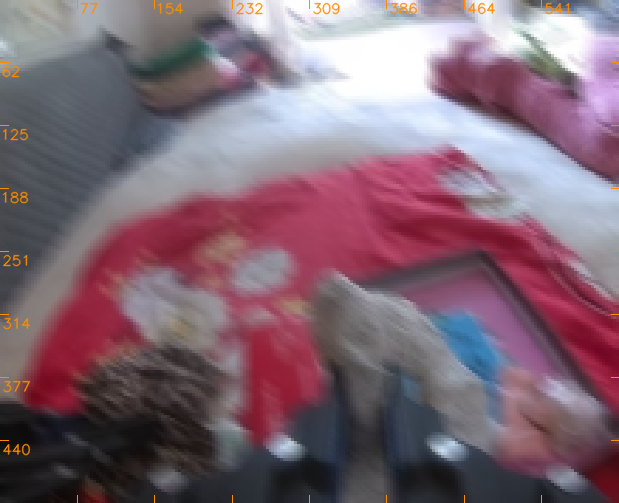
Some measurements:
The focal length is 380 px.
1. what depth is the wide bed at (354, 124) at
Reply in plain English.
The range from the camera to the wide bed at (354, 124) is 1.08 meters.
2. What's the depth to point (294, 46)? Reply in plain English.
Relative to the camera, point (294, 46) sits at a depth of 2.43 meters.
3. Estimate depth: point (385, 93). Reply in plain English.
Point (385, 93) has a depth from the camera of 1.32 meters.
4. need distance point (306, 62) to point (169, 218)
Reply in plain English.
Going straight from point (306, 62) to point (169, 218) covers 2.34 meters.
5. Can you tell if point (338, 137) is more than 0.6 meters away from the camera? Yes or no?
Yes
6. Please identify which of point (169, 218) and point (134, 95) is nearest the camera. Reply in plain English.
In this photo, of point (169, 218) and point (134, 95), the one closer to the camera is point (169, 218).
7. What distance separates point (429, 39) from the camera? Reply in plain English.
From the lens, point (429, 39) is about 2.61 meters away.
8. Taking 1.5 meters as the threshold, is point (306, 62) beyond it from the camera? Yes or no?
Yes
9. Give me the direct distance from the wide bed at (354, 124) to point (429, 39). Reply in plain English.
The estimated distance from point (429, 39) to the wide bed at (354, 124) is 2.16 meters.
